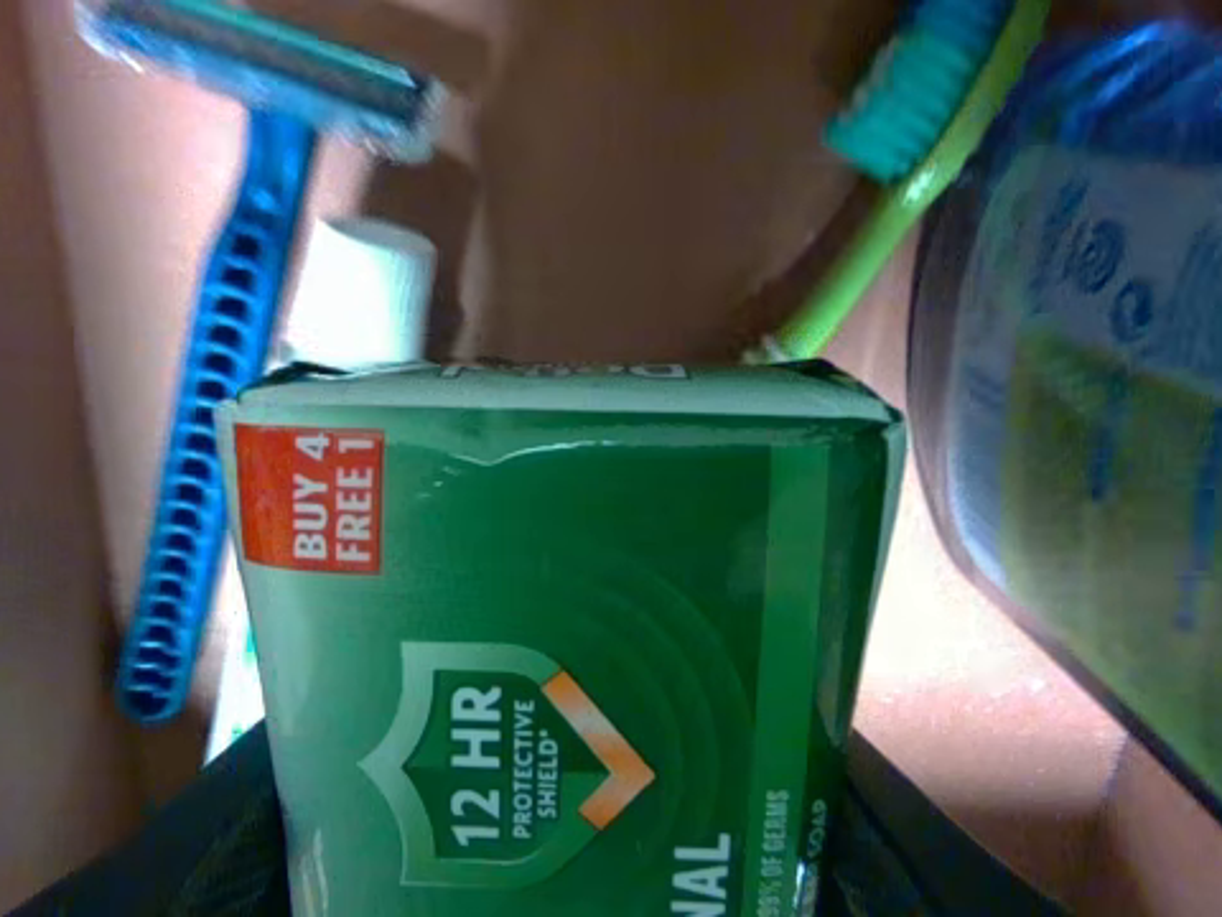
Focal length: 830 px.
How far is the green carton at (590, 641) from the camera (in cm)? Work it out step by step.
True size ~ 4.8 cm
Endpoints: (258, 641), (861, 641)
Size in pixels = 861 - 258 = 603 px
Distance from the camera = focal length * true size / size in pixels = 830 * 4.8 / 603 = 6.6 cm
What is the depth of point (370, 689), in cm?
6.4
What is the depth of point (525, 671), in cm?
6.3
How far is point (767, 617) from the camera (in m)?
0.062
